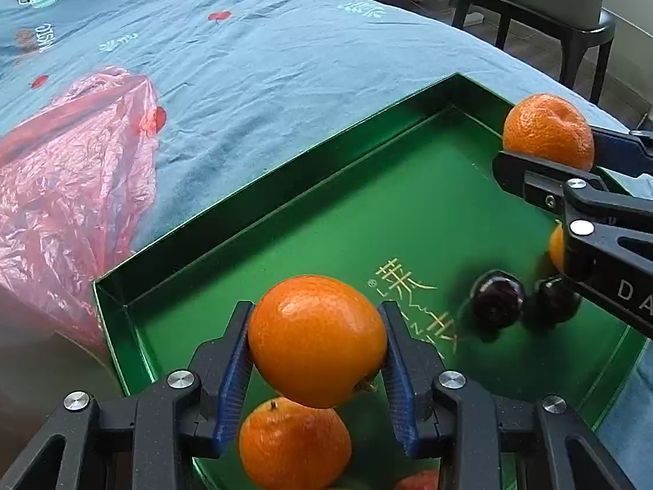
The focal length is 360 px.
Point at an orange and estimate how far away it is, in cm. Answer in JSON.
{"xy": [316, 337], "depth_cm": 8.9}
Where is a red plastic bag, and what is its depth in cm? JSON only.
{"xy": [48, 211], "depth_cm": 24.3}
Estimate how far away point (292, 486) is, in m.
0.108
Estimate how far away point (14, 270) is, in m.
0.205
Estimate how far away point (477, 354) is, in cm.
16.0
